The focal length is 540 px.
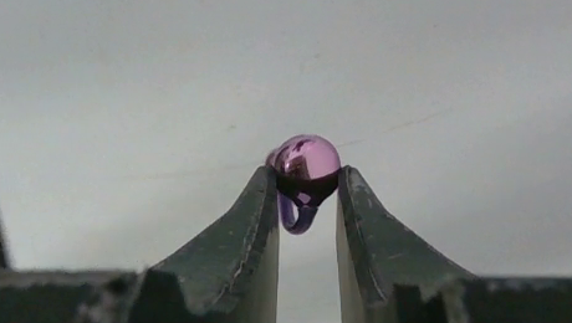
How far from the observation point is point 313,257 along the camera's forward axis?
0.433 metres

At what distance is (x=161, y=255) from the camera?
430 millimetres

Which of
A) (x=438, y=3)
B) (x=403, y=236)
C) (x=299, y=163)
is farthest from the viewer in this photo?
(x=438, y=3)

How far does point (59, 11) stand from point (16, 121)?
0.285ft

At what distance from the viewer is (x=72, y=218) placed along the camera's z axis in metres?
0.419

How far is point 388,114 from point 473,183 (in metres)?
0.089

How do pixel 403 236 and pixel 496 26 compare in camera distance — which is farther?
pixel 496 26

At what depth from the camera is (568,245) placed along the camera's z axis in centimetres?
43.6

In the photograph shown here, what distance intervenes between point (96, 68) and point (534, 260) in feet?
1.233

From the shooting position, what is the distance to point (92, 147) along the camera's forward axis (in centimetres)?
40.4

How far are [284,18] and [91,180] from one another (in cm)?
18.9

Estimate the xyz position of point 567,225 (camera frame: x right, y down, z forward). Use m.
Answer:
(0.231, 0.052, 0.431)

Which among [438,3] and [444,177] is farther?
[444,177]

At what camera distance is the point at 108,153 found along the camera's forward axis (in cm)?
40.5

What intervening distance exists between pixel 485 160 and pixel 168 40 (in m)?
0.258

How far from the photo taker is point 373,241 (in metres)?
0.092

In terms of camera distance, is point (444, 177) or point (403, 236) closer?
point (403, 236)

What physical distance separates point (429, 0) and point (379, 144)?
113 mm

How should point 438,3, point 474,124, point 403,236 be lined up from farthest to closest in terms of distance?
point 474,124
point 438,3
point 403,236

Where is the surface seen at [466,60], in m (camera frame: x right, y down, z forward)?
(0.136, -0.076, 0.391)

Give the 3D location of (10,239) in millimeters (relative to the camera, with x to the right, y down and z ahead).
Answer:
(-209, 58, 423)

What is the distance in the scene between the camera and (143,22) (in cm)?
37.9

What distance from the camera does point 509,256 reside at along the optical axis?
0.437 meters
